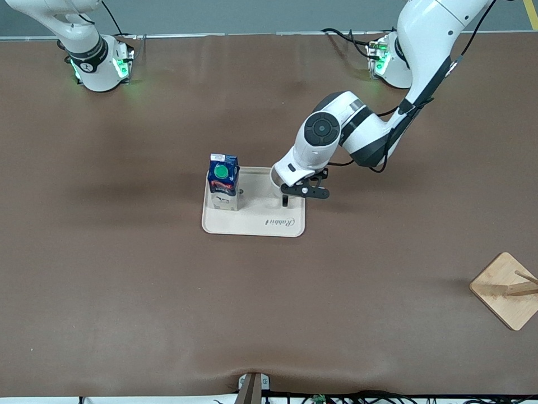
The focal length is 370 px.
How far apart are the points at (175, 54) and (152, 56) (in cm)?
8.4
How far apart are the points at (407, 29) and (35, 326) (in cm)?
114.0
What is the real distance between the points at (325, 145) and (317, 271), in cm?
45.9
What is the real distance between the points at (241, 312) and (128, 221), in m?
0.436
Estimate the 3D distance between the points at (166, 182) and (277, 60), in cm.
58.7
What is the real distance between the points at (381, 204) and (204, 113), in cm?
64.2
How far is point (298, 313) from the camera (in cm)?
101.3
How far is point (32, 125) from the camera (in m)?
1.246
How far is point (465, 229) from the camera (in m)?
1.086
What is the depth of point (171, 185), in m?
1.158
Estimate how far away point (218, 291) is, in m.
1.040
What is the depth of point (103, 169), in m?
1.185
